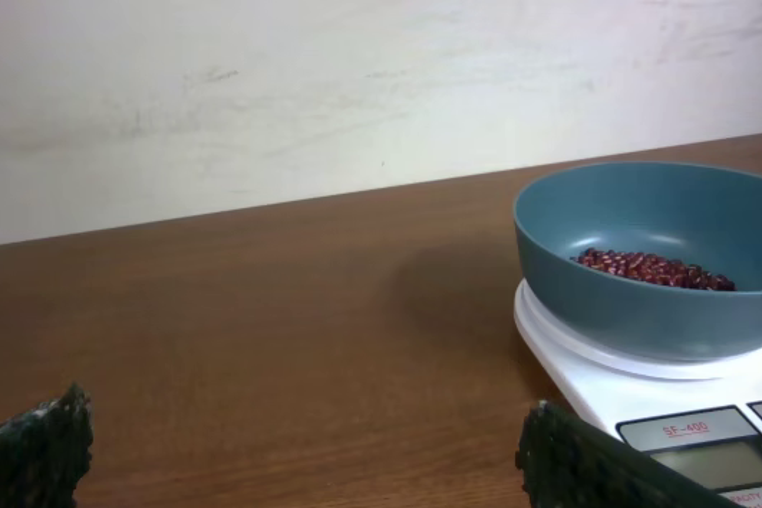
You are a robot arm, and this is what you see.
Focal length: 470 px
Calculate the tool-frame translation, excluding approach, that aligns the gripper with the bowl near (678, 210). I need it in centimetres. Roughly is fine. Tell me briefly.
Move the gripper 26 cm right and 4 cm down.
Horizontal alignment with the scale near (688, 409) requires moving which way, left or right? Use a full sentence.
To grasp the scale near (688, 409), the jaws have to slide right.
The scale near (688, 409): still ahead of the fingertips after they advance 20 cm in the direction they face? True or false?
False.
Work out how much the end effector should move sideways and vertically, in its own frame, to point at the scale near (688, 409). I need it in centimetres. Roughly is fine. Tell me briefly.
Shift 21 cm right and 11 cm down.
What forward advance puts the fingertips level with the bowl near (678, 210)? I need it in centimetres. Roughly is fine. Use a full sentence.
Moving straight along its axis, the tool tip reaches the level of the bowl near (678, 210) after 25 cm.
